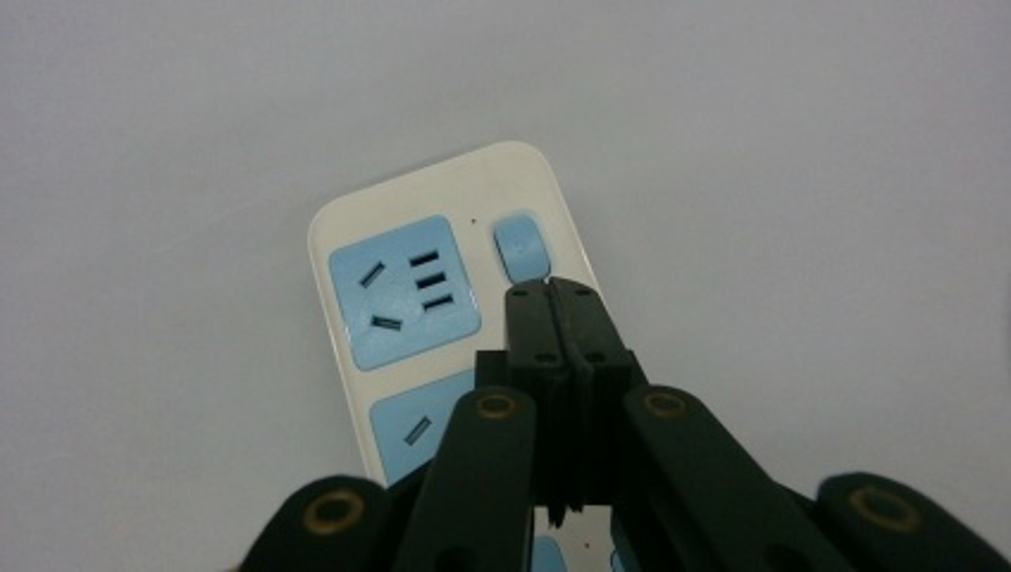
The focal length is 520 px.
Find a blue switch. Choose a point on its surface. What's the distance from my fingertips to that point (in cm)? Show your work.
Where the fingertips would meet: at (549, 320), depth ≈ 11.4 cm
Blue switch: at (520, 244), depth ≈ 13.6 cm
Ahead = object depth - fingertip depth = 13.6 - 11.4 = 2.2 cm
Right of the fingertips ≈ -0.6 cm
Down from the fingertips ≈ -1.9 cm
Total distance = sqrt(ahead^2 + right^2 + down^2) = sqrt(2.2^2 + (-0.6)^2 + (-1.9)^2) = 3.0 cm
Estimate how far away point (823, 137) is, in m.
0.170
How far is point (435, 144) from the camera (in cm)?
17.7
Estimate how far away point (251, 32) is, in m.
0.192
